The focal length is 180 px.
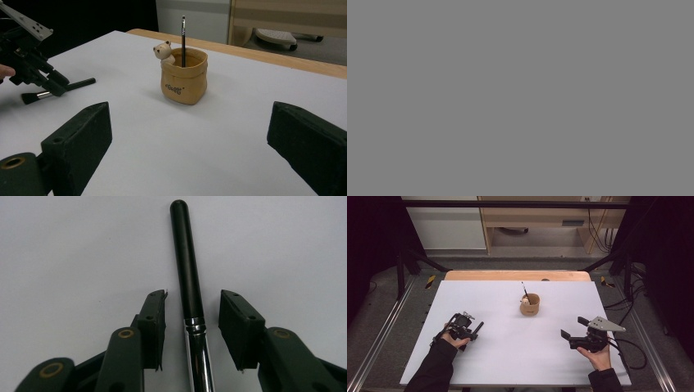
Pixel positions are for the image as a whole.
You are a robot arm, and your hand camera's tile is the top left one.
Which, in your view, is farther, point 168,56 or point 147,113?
point 147,113

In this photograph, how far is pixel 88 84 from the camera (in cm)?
40.1

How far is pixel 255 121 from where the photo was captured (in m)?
0.270

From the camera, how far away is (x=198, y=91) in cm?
30.0

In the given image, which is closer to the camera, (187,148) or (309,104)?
(187,148)

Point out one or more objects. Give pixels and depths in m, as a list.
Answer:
- tan pouch holder [182,78]: 0.279 m

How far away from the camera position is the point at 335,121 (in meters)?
0.255

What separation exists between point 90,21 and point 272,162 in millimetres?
1381

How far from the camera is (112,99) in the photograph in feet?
1.151

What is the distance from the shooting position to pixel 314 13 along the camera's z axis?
1121mm

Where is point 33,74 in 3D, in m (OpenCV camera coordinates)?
(-0.258, -0.043, 0.325)

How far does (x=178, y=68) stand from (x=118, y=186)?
0.179 m

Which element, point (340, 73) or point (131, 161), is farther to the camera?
point (340, 73)

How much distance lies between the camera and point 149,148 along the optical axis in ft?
0.829

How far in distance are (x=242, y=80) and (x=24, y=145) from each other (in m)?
0.399

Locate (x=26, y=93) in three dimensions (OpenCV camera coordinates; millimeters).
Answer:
(-304, -9, 365)

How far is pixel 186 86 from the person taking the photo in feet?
0.944

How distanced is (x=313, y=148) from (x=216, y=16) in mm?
1566
